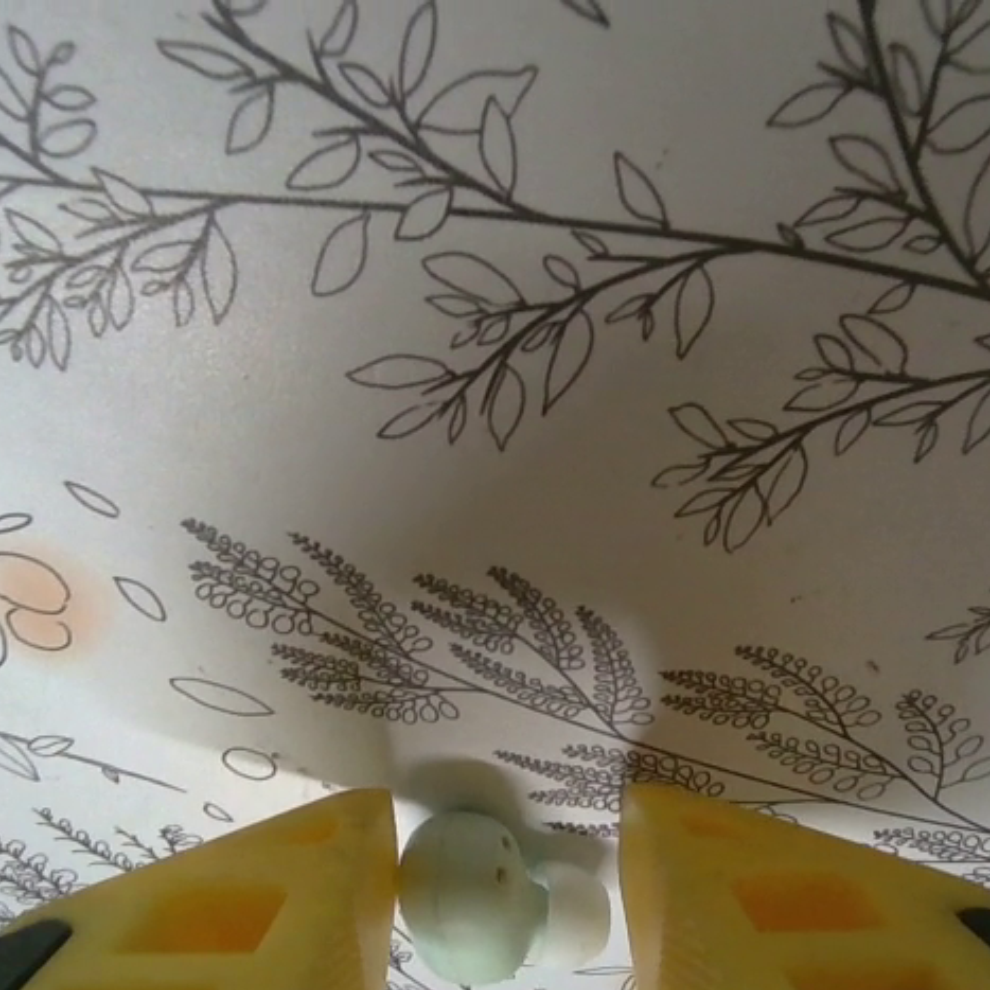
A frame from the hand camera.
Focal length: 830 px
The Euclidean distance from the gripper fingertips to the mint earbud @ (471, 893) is 0.8 centimetres.
